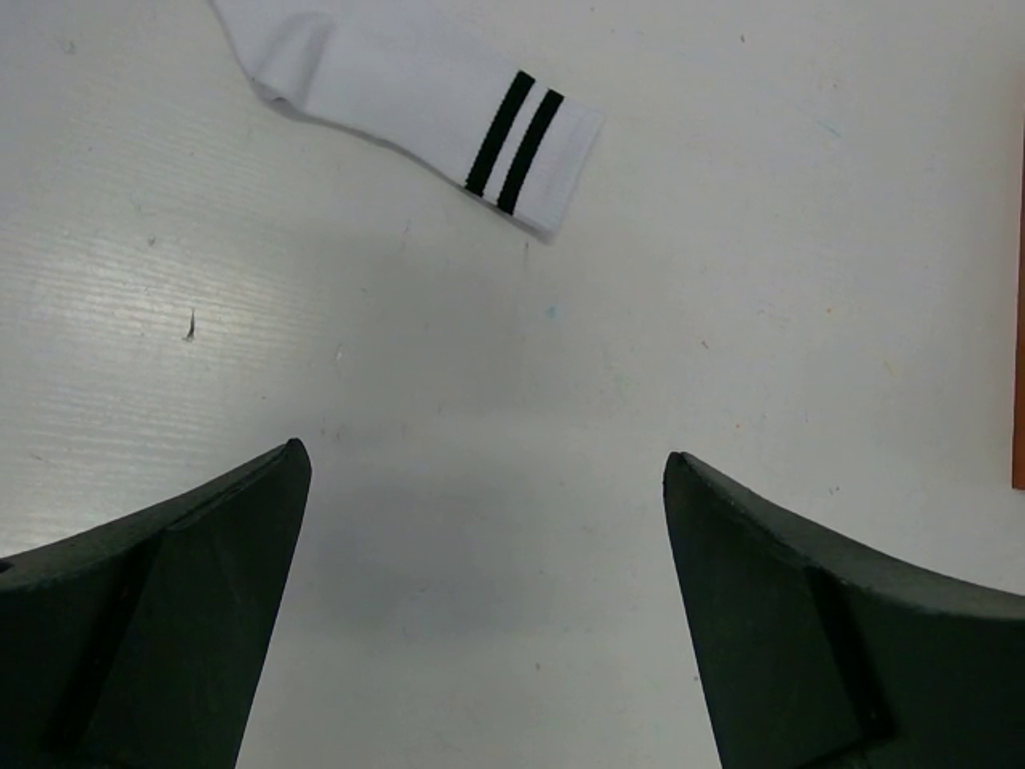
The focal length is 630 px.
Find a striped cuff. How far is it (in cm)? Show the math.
Location: (538, 140)
Endpoints: (489, 132), (579, 174)
Size in pixels = √((579 - 489)² + (174 - 132)²) = 99 px
Actual size ≈ 5.1 cm
Distance from the camera = focal length · actual size / size in pixels = 630 · 5.1 / 99 = 32.5 cm
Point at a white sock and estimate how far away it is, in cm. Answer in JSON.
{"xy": [389, 71], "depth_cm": 29.5}
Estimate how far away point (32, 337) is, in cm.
25.0
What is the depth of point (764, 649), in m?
0.091
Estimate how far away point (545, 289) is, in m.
0.336
